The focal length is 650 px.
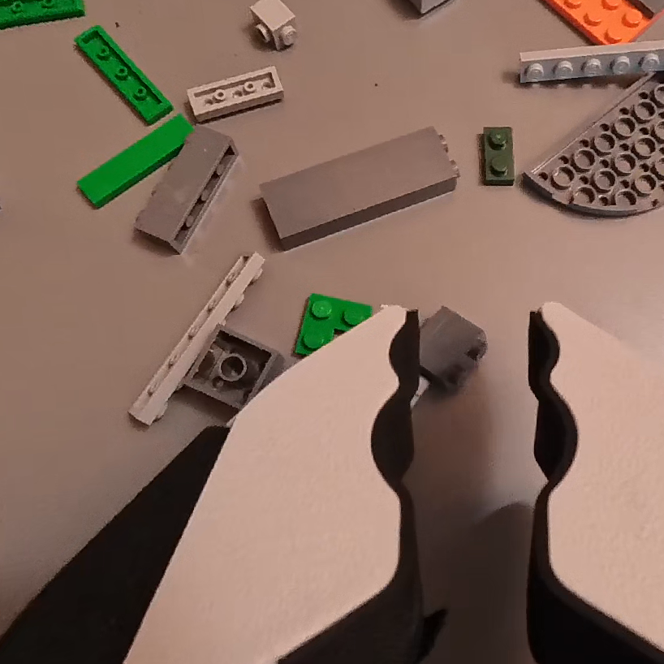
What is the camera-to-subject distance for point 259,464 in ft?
0.299

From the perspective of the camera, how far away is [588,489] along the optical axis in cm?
7.8

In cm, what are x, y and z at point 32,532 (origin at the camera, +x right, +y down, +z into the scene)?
(-6.5, 4.7, 16.7)

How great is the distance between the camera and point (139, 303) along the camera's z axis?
0.589 ft

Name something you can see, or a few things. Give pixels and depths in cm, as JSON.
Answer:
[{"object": "long grey brick", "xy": [361, 185], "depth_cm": 17.3}, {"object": "grey half-round plate", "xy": [631, 152], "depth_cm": 17.1}]

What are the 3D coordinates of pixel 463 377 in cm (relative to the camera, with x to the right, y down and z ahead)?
(3.3, 1.2, 15.5)

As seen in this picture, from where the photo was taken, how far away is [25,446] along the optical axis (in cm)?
17.3

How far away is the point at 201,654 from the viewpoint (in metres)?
0.068

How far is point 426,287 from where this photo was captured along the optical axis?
0.560 feet

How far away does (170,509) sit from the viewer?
0.086 metres

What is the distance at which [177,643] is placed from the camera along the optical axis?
0.228 feet
